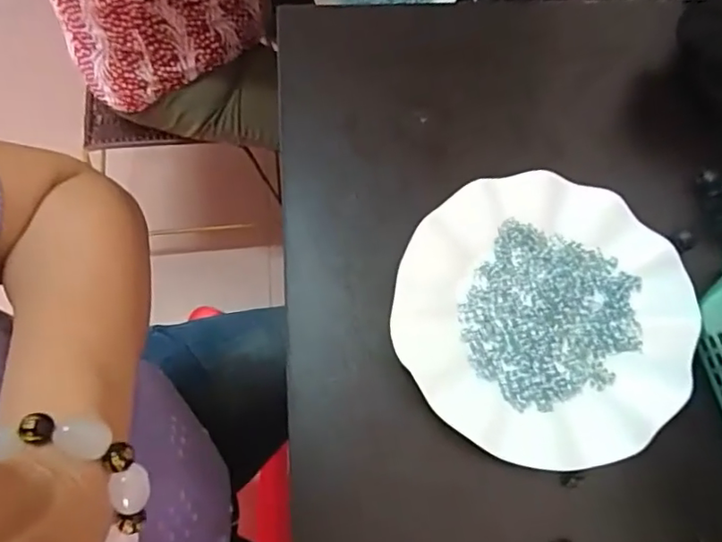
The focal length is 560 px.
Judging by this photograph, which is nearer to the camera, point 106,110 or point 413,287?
point 413,287

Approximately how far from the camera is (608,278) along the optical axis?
1.209 ft

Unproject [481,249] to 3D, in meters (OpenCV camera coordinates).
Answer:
(0.081, -0.015, 0.374)

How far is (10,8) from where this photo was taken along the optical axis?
5.473 feet

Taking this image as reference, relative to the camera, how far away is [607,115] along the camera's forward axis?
444 millimetres

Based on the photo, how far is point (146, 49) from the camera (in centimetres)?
70.5

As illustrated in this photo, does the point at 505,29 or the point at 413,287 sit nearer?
the point at 413,287

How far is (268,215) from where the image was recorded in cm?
104.1

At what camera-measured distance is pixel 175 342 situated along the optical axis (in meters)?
0.543

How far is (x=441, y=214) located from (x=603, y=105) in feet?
0.605

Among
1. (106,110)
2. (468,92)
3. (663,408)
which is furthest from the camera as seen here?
(106,110)

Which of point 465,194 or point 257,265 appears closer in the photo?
point 465,194

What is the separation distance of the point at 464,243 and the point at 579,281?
80mm

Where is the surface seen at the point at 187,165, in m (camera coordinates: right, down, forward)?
(-0.324, -0.198, 1.039)

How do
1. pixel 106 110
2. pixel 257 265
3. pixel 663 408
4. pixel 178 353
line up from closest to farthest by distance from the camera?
pixel 663 408, pixel 178 353, pixel 106 110, pixel 257 265

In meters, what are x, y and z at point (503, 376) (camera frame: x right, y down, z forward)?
(0.089, 0.066, 0.350)

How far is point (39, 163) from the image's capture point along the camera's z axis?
28.5 centimetres

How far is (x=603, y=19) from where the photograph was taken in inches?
17.59

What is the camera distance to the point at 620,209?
37.3 cm

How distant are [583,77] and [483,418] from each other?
0.285 meters

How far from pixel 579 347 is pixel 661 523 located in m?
0.111

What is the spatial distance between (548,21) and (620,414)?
30.4 centimetres

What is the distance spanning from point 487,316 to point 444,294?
3.1cm
